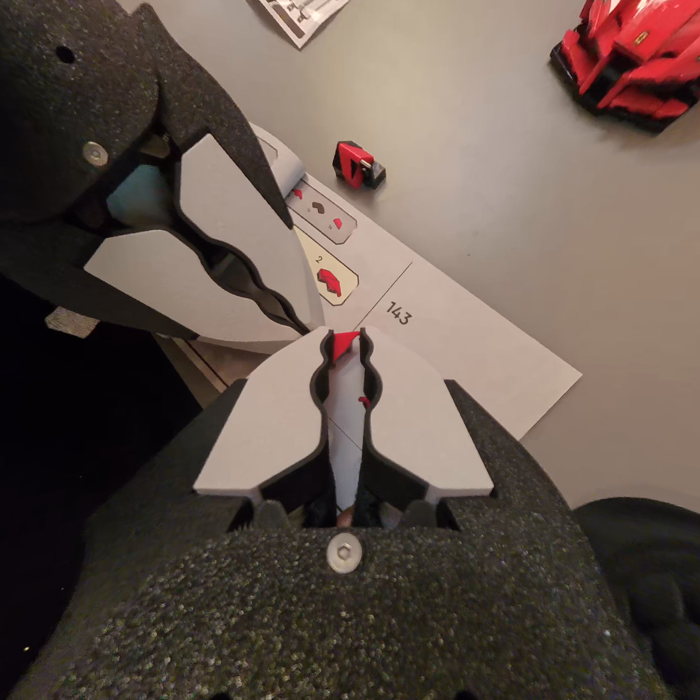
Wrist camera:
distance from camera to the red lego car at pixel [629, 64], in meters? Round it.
0.12 m.
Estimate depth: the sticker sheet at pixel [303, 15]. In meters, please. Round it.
0.17 m.
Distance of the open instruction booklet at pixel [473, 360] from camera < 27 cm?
Yes.
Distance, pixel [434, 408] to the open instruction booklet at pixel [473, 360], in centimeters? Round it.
6 cm.
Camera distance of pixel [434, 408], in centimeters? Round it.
8 cm.
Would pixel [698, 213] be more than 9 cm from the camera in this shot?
Yes.
